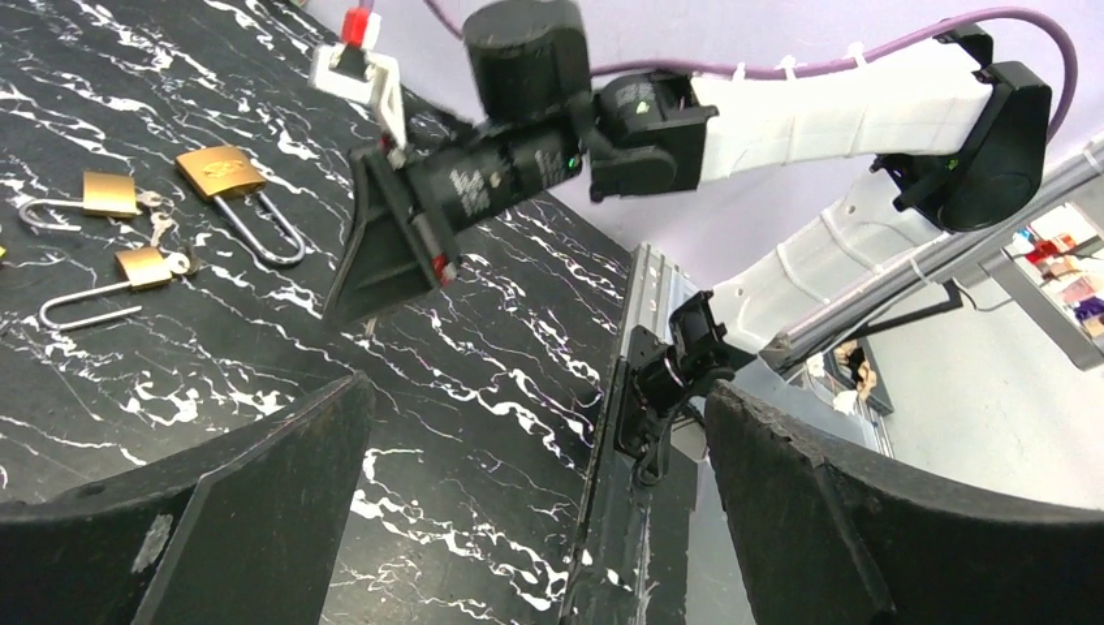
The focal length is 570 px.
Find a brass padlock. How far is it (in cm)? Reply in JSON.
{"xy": [220, 172], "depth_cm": 48.3}
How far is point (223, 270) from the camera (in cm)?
44.7
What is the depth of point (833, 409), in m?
0.927
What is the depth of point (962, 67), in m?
0.364
